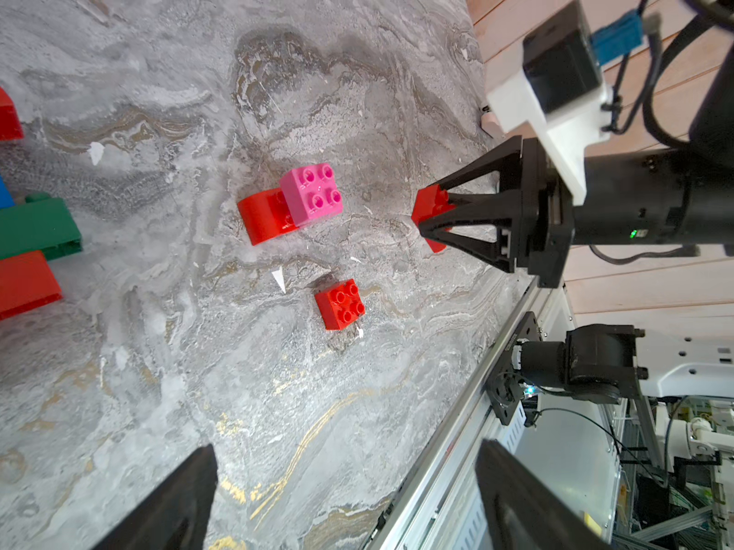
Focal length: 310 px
Operator: What distance is there between the loose red square brick at (x=341, y=303) and the spot at (x=443, y=286)? Answer in metres.
Robot: 0.176 m
Operator: From where the camera stands, is the loose red square brick at (x=341, y=303) or the spot at (x=35, y=119) closer?
Robot: The spot at (x=35, y=119)
Operator: How far are the spot at (x=415, y=221) and the spot at (x=363, y=84) from each other? Answer in metres.
Robot: 0.173 m
Operator: Say which is more distant from the camera: the spot at (x=443, y=286) or the spot at (x=415, y=221).
Robot: The spot at (x=443, y=286)
Operator: Please tell me whether the spot at (x=168, y=412) or the spot at (x=454, y=387) is farther from the camera.
Robot: The spot at (x=454, y=387)
